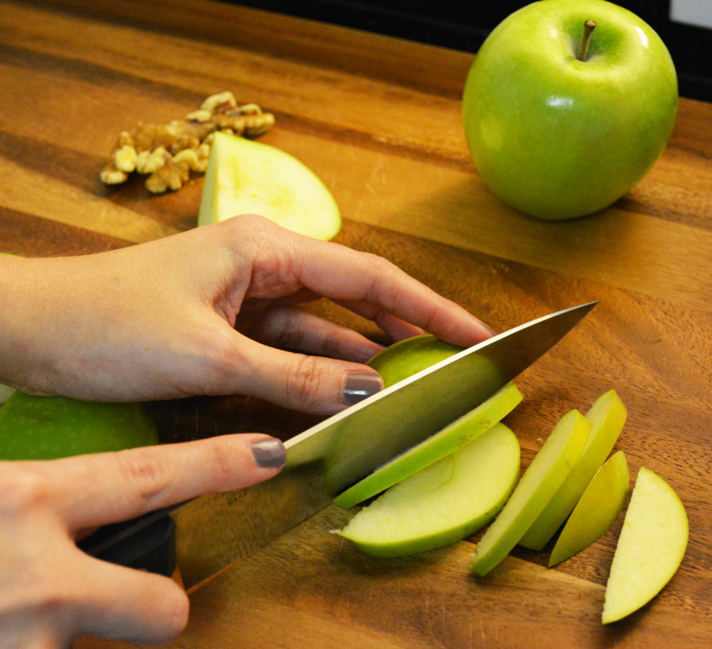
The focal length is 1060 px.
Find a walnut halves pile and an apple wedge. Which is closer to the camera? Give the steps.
Walnut halves pile: pixel (181, 143), depth ≈ 51.5 cm
Apple wedge: pixel (433, 447), depth ≈ 36.0 cm
Compare the depths: 36.0 < 51.5
Answer: apple wedge
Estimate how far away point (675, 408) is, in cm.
41.2
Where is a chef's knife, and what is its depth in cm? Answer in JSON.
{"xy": [344, 448], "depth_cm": 36.1}
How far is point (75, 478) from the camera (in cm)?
30.4
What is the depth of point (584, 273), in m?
0.468
